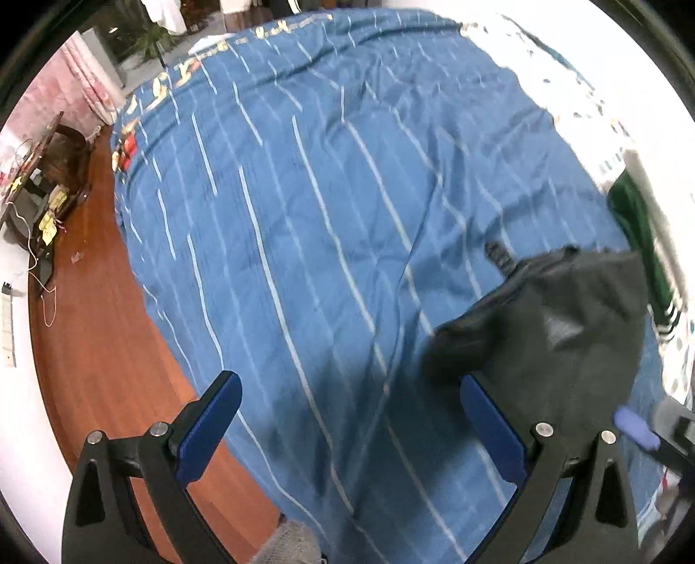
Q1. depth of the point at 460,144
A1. 262 mm

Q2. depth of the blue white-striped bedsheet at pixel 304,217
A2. 228 mm

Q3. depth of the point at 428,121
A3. 268 mm

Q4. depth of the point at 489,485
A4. 167 mm

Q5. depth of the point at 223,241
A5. 215 mm

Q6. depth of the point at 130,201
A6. 233 mm

